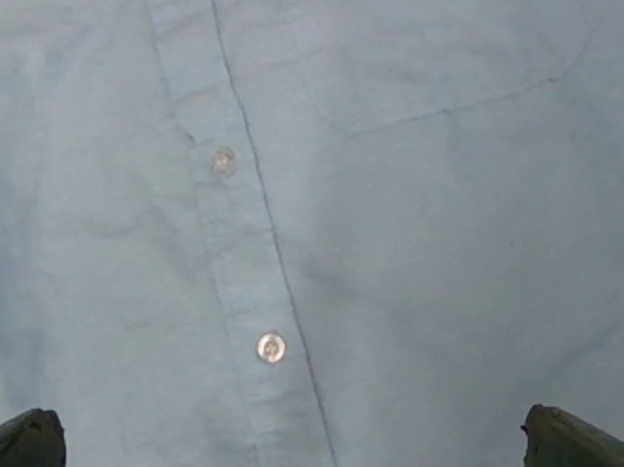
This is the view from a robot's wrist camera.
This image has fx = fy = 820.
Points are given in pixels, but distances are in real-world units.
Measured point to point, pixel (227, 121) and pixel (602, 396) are 191 mm apart.
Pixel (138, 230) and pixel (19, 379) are 84 mm apart.
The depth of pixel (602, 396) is 298 mm.
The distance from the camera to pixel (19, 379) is 351 mm.
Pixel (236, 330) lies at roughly 336 mm from the camera.
